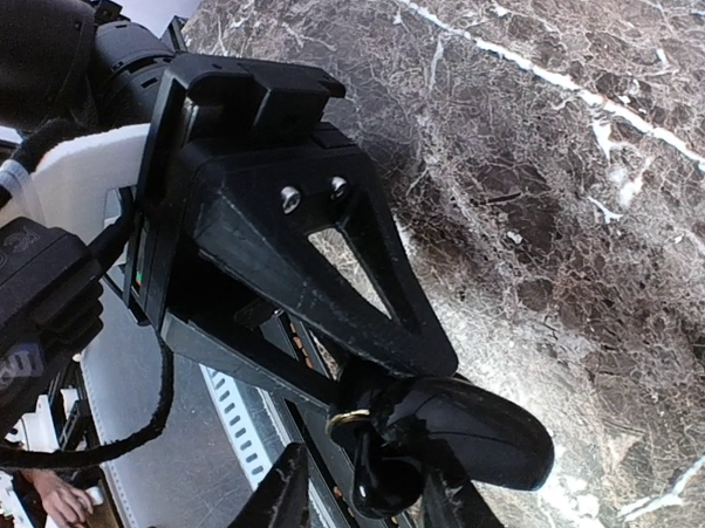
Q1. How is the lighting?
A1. The scene is brightly lit, with shiny reflections on the glossy surfaces.

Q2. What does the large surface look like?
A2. It is a brown, marble-like surface with white veins.

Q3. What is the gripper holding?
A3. It is holding a glossy black object with a rounded shape and a thin gold-coloured band.

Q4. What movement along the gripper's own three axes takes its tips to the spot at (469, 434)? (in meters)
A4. right 0.023 m, up 0.017 m, back 0.006 m

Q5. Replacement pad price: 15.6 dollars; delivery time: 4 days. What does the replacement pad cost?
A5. The replacement pad costs 15.6 dollars.

